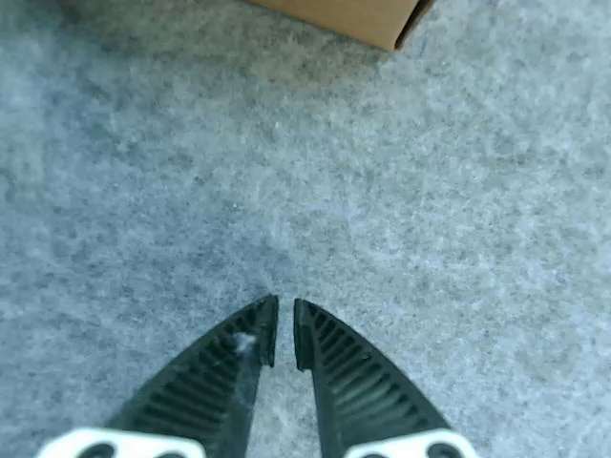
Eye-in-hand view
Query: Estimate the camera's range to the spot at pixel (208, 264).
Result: Somewhere near 5.2 in.
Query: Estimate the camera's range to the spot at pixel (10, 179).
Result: Somewhere near 5.0 in.
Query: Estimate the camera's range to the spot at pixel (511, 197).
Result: Somewhere near 5.7 in.
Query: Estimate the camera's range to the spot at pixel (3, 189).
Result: Somewhere near 5.0 in.
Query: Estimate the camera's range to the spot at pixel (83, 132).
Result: Somewhere near 5.2 in.
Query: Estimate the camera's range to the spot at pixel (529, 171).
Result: Somewhere near 5.8 in.
